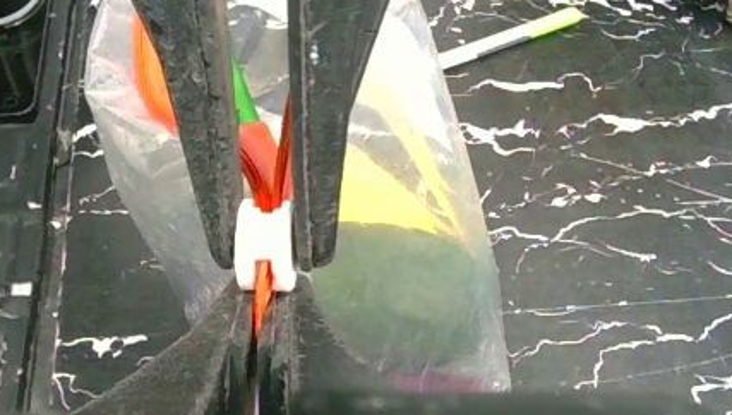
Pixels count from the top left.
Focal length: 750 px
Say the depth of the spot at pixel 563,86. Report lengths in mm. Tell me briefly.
Looks like 499 mm.
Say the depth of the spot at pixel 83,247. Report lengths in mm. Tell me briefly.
Looks like 389 mm.
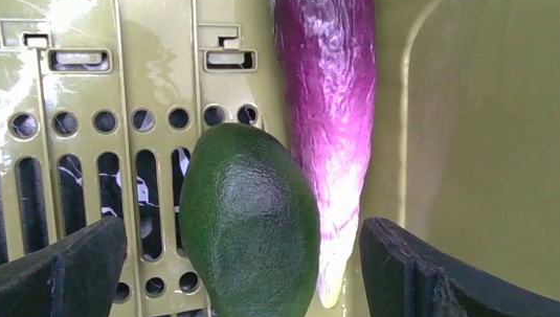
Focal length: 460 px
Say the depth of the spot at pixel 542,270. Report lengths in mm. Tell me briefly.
Looks like 146 mm.
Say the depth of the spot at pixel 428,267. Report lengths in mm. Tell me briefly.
Looks like 96 mm.
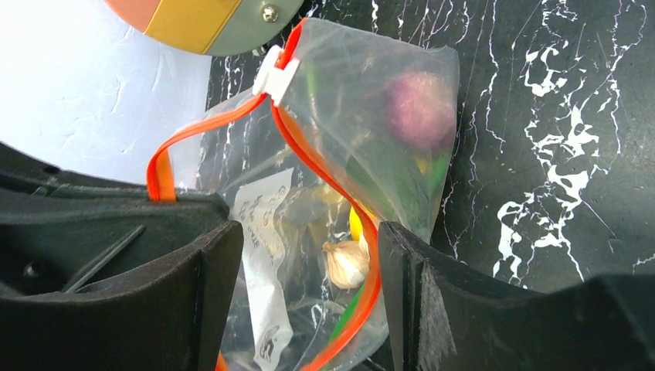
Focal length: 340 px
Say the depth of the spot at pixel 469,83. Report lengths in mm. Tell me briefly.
Looks like 319 mm.
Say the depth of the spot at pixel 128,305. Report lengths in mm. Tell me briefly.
Looks like 61 mm.
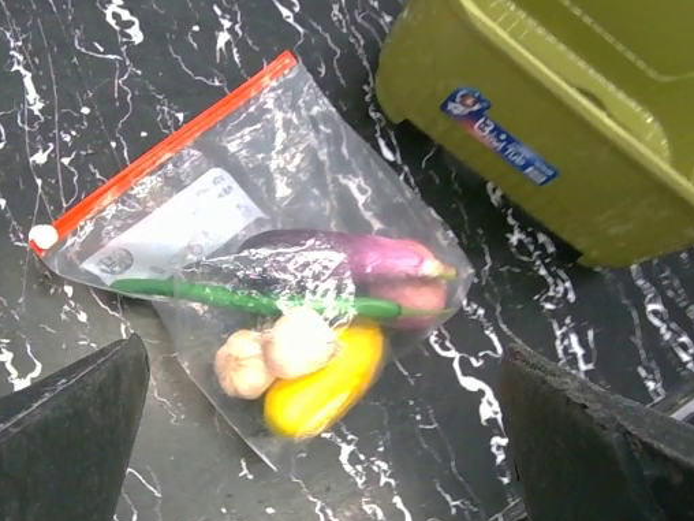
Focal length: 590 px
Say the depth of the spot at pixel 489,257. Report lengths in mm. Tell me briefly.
Looks like 584 mm.
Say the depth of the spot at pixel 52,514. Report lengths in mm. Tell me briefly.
Looks like 98 mm.
